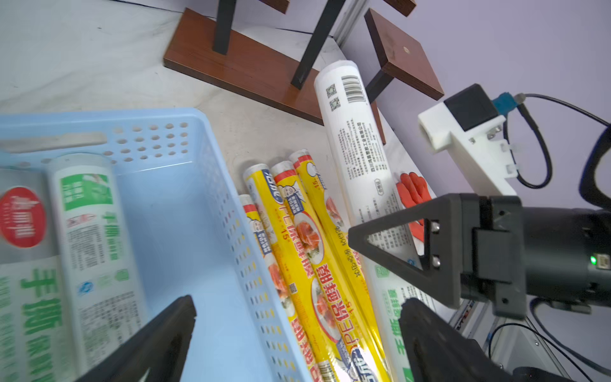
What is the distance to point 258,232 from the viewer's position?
0.855ft

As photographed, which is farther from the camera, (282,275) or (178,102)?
(178,102)

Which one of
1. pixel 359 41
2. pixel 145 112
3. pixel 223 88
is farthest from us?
pixel 359 41

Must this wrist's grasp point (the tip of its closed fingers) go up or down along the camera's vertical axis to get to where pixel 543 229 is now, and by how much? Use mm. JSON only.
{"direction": "up", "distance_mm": 26}

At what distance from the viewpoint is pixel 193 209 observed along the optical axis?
27.4 centimetres

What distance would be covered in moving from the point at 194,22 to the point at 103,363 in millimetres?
509

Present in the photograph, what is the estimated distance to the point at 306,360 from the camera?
0.730 ft

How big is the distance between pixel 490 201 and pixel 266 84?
15.58 inches

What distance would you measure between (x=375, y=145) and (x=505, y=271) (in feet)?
0.400

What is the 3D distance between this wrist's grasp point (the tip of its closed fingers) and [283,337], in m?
0.124

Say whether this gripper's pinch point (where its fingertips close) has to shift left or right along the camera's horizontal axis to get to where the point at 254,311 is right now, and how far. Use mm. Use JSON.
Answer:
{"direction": "left", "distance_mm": 53}

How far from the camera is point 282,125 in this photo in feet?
1.360

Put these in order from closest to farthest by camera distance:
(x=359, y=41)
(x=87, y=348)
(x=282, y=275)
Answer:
(x=87, y=348) → (x=282, y=275) → (x=359, y=41)

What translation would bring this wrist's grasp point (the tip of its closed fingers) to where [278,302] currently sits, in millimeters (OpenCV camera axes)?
(-21, 47, 100)

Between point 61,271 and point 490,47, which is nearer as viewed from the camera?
point 61,271

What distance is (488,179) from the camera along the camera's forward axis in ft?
0.544

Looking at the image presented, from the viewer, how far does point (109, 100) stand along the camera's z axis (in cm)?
29.1

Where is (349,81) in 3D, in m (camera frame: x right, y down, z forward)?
(0.048, -0.098, 0.210)

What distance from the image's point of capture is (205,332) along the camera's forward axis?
0.745 feet

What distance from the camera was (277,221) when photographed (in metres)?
0.278

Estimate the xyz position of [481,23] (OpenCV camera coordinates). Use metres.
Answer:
(0.375, -0.319, 0.443)

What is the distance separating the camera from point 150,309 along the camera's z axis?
21.6cm

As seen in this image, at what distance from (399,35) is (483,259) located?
44.1cm

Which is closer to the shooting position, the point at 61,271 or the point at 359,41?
the point at 61,271

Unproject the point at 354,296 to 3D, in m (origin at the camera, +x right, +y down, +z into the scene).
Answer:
(0.070, 0.134, 0.281)

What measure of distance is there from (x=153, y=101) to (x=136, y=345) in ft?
1.138

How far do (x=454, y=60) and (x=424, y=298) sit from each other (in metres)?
0.540
